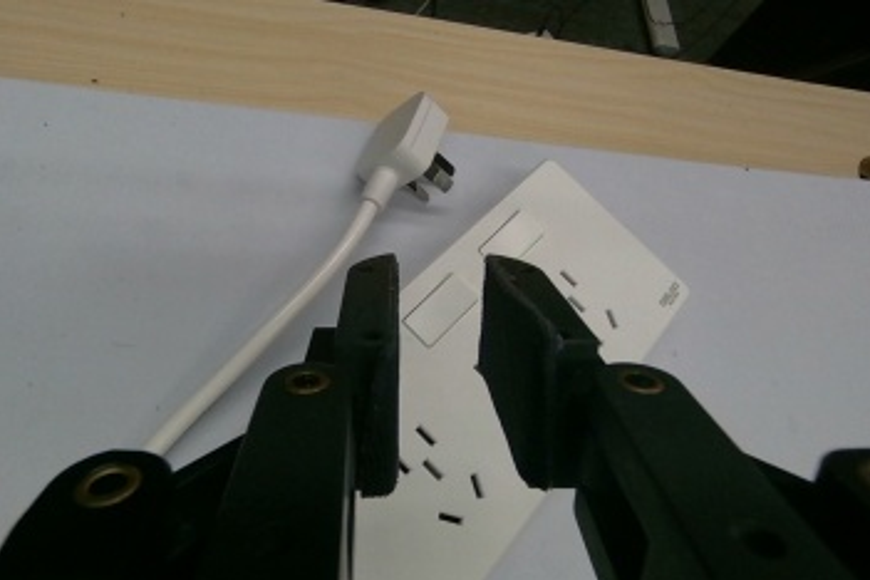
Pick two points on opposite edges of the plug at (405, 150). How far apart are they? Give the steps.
Physical size ≈ 3.5 cm
Opposite edges: (360, 160), (440, 143)
Size in the image = √((440 − 360)² + (160 − 143)²) = 82 px
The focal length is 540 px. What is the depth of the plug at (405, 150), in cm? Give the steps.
Depth = focal length × physical size / size in the image = 540 × 3.5 / 82 = 23.0 cm
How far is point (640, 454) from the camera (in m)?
0.061
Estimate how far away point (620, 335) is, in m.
0.212
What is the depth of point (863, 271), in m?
0.293
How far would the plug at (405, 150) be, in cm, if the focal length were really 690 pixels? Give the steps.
Depth = focal length × physical size / size in the image = 690 × 3.5 / 82 = 29.5 cm
